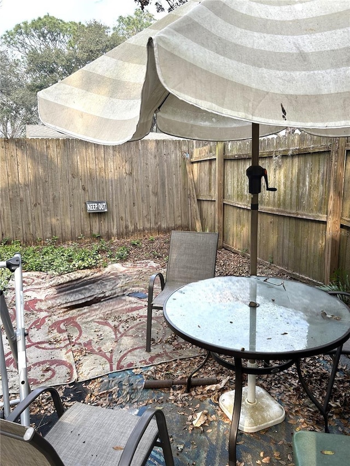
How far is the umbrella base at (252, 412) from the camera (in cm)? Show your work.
Endpoints: (220, 408), (284, 409)
Actual span ≈ 38.2 cm
Span in pixels = √((284 − 220)² + (409 − 408)²) = 64 px
Focal length ≈ 300 px
Depth = focal length × actual span ÷ span in pixels = 300 × 38.2 ÷ 64 = 179.1 cm
